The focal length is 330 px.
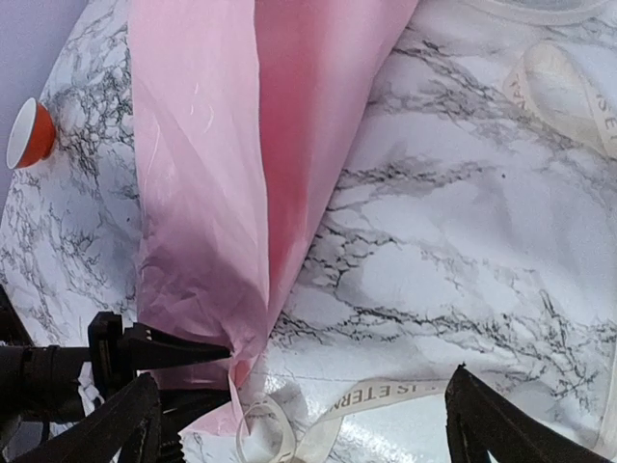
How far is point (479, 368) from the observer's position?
7.12 inches

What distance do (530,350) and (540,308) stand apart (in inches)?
1.11

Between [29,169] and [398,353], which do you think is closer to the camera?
[398,353]

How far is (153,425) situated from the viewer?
8.5 cm

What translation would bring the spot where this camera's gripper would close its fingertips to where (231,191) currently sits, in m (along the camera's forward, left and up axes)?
(0.091, 0.040, 0.073)

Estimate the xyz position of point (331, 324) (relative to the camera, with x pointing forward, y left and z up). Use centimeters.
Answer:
(22.3, -2.1, -6.6)

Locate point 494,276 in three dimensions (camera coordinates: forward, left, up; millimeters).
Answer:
(185, -123, -30)

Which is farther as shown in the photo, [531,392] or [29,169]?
[29,169]

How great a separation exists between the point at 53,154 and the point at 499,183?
570 millimetres

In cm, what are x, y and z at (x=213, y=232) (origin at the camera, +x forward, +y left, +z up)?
(23.2, 6.2, -0.3)

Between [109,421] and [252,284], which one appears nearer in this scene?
[109,421]

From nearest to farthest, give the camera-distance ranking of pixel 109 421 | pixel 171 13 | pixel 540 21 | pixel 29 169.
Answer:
pixel 109 421 < pixel 171 13 < pixel 540 21 < pixel 29 169

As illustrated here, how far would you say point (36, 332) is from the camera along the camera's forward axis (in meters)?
0.39

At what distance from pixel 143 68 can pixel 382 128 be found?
17.5cm

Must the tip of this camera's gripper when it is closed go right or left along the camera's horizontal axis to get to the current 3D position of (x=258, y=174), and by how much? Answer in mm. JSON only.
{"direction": "left", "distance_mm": 21}

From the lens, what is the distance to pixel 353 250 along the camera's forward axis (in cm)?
22.3

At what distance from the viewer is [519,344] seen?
173mm

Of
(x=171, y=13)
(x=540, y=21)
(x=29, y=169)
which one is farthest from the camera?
(x=29, y=169)

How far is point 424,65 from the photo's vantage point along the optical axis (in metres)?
0.22

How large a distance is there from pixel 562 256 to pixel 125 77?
48.2 centimetres

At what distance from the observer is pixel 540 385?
0.16 m

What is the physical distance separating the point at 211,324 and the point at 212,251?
0.193 ft

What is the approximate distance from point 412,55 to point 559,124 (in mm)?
121

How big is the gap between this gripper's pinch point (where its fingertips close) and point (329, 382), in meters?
0.14

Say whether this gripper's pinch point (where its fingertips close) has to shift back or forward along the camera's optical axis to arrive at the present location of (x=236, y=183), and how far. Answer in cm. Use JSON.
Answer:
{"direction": "forward", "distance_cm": 8.3}

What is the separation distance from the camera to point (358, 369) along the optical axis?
0.21 meters

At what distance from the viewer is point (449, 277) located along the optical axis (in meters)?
0.20
